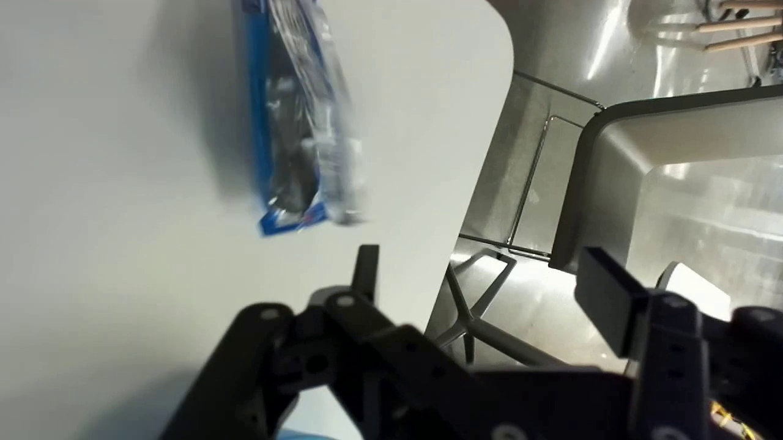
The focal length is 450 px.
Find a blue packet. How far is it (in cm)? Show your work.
Position in the image: (293, 122)
Edge pixels: (251, 118), (350, 109)
Apparent span = √((350 - 251)² + (118 - 109)²) = 99 px
Real span ≈ 5.5 cm
Depth = focal length × real span / apparent span = 450 × 5.5 / 99 = 25.0 cm
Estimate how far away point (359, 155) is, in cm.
30.0
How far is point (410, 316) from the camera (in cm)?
39.3
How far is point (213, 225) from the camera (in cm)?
24.9
